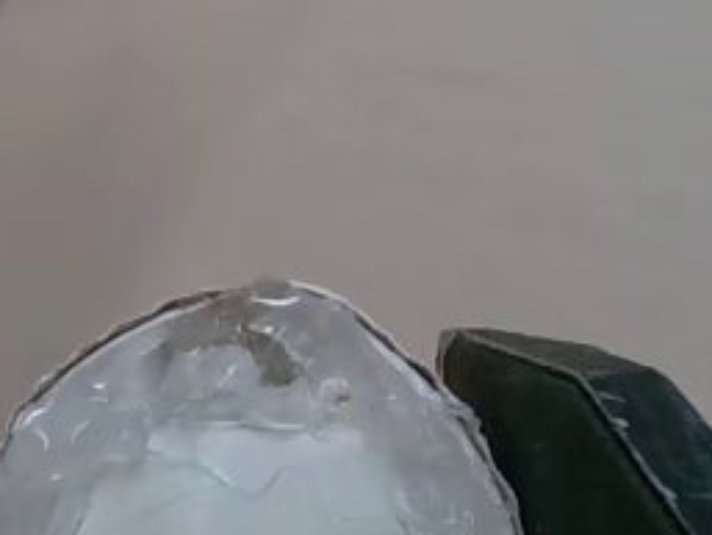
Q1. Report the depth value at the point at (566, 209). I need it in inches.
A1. 9.1in.

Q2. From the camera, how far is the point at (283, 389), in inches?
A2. 3.8in.

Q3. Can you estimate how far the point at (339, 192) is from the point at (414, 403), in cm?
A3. 13.5cm.

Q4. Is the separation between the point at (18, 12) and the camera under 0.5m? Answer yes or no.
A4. Yes.

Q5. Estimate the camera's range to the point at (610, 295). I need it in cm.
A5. 22.0cm.

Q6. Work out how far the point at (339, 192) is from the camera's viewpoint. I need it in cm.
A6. 22.7cm.

